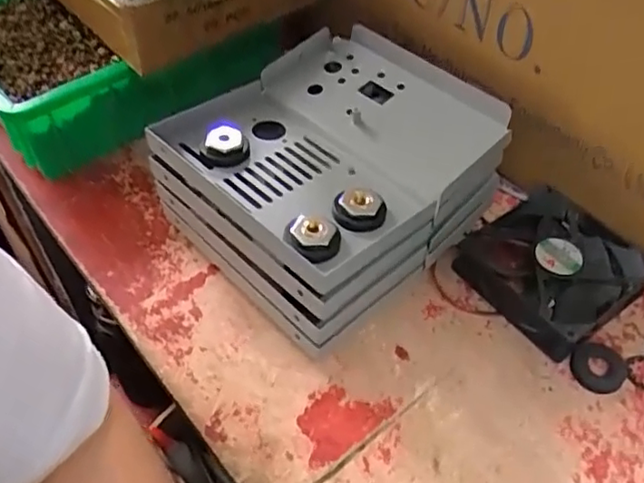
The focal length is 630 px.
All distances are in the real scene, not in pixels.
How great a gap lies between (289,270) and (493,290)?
0.15 metres

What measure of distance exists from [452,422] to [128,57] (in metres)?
0.32

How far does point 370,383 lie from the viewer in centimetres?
37.0

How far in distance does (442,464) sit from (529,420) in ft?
0.19

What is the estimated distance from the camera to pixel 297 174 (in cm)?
38.2

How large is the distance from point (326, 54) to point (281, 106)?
0.05 m

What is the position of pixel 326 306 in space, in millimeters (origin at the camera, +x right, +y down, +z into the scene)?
(2, 33, 321)

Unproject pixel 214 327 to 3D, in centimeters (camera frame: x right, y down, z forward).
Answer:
(-6.7, 5.3, 38.9)

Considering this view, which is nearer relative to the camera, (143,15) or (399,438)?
(399,438)

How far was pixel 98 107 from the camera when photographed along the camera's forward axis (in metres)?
0.47

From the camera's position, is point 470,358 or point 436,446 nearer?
point 436,446

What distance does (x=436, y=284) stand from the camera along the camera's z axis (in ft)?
1.34

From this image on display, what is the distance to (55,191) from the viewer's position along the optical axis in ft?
1.52

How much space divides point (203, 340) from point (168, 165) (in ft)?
0.35

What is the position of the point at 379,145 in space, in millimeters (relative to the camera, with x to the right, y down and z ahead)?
(35, -59, 387)

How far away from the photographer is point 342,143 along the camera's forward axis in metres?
0.39

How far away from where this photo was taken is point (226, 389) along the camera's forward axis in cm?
36.2

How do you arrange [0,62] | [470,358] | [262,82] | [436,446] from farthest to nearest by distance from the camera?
[0,62]
[262,82]
[470,358]
[436,446]

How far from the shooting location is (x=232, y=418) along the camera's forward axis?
13.85 inches

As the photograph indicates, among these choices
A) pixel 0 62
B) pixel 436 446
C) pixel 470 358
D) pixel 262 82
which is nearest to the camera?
pixel 436 446

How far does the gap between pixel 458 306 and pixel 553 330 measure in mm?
60

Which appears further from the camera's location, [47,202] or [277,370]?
[47,202]

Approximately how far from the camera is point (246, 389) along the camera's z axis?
1.190 feet
